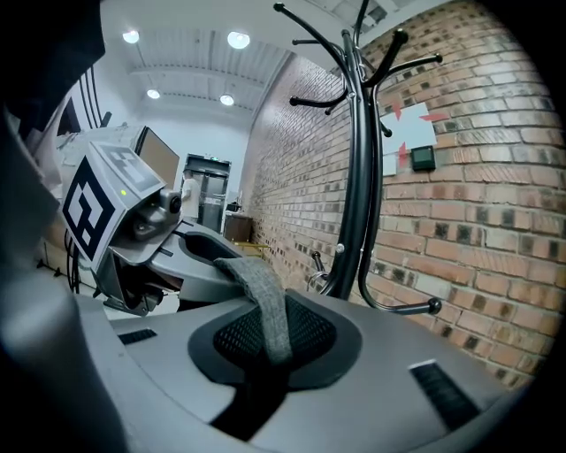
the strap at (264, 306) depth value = 0.09 meters
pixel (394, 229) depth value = 0.41 meters
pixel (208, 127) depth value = 3.99 meters
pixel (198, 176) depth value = 4.24 meters
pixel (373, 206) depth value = 0.15 meters
